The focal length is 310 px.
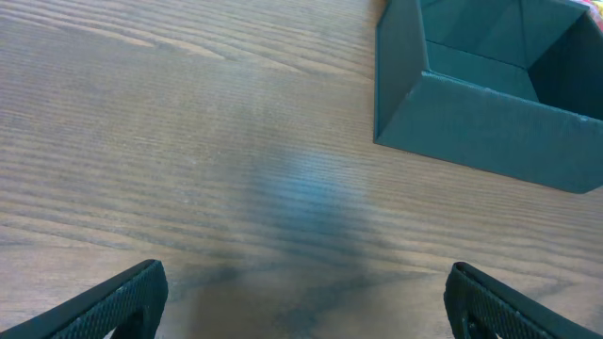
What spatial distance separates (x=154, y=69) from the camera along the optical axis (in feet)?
0.84

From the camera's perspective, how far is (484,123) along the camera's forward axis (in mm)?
219

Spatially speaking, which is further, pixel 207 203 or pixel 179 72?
pixel 179 72

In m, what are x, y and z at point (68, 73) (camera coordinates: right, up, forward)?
(-0.184, 0.075, 0.235)

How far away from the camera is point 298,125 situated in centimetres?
25.4

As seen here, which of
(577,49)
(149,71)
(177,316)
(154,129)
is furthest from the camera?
(577,49)

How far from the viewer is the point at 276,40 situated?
30.8 cm

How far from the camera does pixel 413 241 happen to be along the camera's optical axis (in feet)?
0.72

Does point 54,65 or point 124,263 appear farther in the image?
point 54,65

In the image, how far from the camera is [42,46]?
0.24 m

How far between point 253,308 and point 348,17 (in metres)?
0.33

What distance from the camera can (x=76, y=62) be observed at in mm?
243

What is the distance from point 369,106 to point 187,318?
0.22 metres

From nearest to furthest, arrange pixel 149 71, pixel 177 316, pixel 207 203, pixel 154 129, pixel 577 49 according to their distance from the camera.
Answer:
pixel 177 316 < pixel 207 203 < pixel 154 129 < pixel 149 71 < pixel 577 49

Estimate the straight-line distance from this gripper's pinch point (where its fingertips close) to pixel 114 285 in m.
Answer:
0.05

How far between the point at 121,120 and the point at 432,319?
25.5cm

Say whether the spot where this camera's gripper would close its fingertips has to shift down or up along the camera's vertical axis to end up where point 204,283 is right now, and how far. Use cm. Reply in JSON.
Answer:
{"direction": "down", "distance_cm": 3.3}

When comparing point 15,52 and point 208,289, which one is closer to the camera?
point 208,289

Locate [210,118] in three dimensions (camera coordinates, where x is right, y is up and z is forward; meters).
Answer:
(-0.074, 0.041, 0.240)

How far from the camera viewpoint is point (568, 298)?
21.9 centimetres

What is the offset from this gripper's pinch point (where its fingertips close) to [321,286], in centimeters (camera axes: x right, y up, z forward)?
(1.2, -3.9, 9.4)

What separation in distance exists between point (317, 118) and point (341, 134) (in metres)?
0.03

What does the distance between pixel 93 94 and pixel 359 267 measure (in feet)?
0.76

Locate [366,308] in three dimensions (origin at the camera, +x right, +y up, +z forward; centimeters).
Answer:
(3.8, -8.5, 18.7)

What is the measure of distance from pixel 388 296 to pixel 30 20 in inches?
14.11

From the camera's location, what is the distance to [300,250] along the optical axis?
19.8cm

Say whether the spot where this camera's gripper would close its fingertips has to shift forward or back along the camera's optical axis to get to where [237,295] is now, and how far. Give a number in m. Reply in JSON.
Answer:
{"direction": "forward", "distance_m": 0.082}
